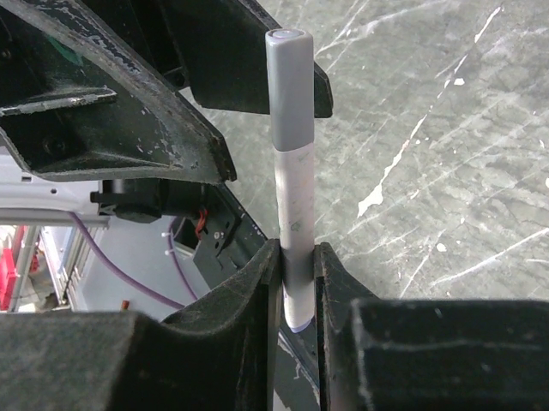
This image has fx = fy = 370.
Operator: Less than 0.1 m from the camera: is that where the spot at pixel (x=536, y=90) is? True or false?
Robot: false
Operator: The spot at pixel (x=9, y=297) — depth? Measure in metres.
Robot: approximately 1.305 m
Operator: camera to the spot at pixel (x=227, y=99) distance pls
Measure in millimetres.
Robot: approximately 154 mm
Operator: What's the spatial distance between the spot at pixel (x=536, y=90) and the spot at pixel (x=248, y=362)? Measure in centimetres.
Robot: approximately 29.6 cm
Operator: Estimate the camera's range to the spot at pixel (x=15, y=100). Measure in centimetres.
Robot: approximately 12.4 cm
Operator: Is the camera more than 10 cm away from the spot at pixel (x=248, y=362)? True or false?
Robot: false
